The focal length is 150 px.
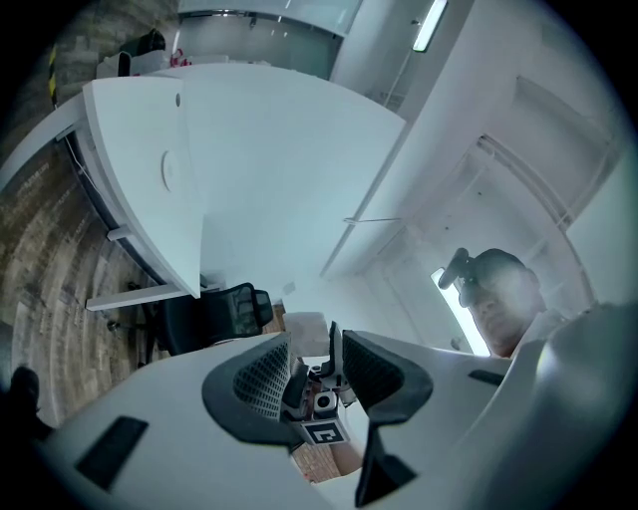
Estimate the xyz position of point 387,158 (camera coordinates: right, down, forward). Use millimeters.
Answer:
(595, -863, 1130)

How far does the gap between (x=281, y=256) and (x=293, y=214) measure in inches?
24.25

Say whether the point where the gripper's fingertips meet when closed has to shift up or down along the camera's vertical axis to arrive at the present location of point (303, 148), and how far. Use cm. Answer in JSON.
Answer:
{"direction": "up", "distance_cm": 74.4}

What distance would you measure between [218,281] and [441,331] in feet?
10.569

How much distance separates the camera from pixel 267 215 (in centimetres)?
117.7

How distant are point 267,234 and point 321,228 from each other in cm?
56.7

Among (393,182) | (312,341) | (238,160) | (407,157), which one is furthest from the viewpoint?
(393,182)

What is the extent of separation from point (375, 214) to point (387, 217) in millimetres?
277

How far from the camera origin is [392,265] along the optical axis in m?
2.556

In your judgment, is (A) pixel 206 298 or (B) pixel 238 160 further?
(A) pixel 206 298

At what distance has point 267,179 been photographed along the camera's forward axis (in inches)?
36.47

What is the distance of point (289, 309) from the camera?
7.483ft

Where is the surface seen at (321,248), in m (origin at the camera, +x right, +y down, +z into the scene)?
(0.022, -0.102, 1.929)

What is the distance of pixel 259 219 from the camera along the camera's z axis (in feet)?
3.855

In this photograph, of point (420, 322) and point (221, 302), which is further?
point (420, 322)

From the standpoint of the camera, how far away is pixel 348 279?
9.647 feet

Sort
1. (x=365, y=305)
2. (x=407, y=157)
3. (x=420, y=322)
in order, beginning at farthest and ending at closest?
(x=365, y=305), (x=420, y=322), (x=407, y=157)

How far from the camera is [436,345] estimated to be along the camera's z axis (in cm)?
187.4

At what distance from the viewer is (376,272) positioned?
2827 mm

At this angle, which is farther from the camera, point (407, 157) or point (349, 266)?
point (349, 266)

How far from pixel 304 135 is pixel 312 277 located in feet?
6.920

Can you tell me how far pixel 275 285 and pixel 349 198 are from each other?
1.649 meters

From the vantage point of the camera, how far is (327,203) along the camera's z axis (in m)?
1.332

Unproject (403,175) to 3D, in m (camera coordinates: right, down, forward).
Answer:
(0.842, -0.816, 1.303)

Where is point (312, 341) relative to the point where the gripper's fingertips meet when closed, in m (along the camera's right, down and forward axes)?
(-0.019, 0.076, 0.101)

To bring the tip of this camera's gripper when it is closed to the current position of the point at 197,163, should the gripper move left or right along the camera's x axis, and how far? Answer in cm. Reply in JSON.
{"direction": "left", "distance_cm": 69.7}

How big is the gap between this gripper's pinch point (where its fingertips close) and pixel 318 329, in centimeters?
11.8
